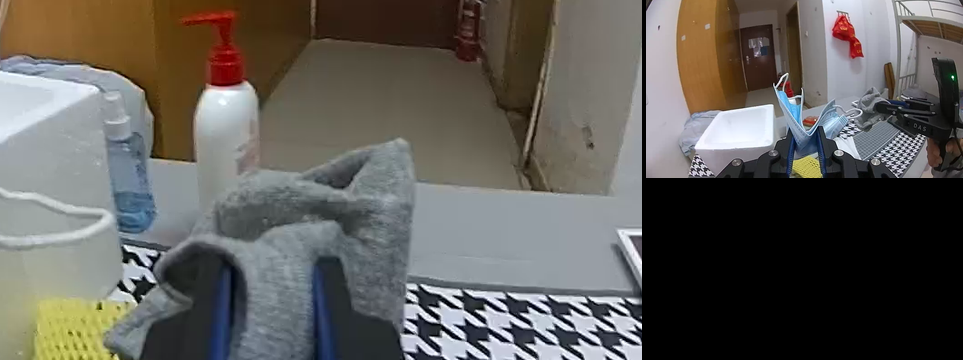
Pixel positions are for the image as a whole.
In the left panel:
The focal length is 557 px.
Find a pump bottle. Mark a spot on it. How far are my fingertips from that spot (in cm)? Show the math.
Where the fingertips would meet: at (274, 281), depth ≈ 12.9 cm
Pump bottle: at (225, 138), depth ≈ 40.1 cm
Ahead = object depth - fingertip depth = 40.1 - 12.9 = 27.2 cm
Right of the fingertips ≈ -3.4 cm
Down from the fingertips ≈ -2.9 cm
Straight-line distance = √(ahead² + right² + down²) = √(27.2² + (-3.4)² + (-2.9)²) = 27.6 cm
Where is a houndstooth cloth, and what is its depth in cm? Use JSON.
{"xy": [497, 328], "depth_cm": 36.3}
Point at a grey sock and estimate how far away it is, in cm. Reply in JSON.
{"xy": [316, 229], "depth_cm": 12.6}
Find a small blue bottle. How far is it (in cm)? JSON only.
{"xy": [128, 174], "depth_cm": 47.4}
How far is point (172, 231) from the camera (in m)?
0.49
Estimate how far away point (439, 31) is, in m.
3.77
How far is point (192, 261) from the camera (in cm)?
12.3
